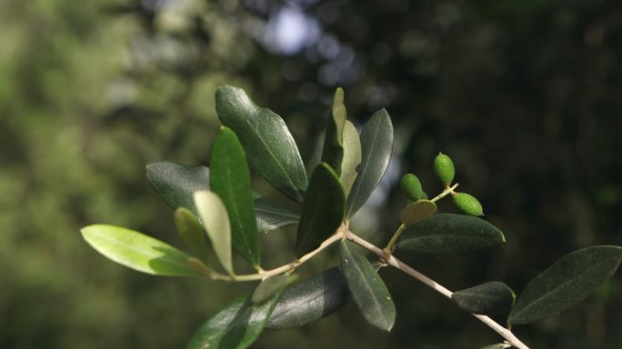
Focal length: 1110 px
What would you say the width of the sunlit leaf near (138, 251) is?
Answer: 1.2 centimetres
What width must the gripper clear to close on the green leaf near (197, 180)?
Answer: 1.8 centimetres
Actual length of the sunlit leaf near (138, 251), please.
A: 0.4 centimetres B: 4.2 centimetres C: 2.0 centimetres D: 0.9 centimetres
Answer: B
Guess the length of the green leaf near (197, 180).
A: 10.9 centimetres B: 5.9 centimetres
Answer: B
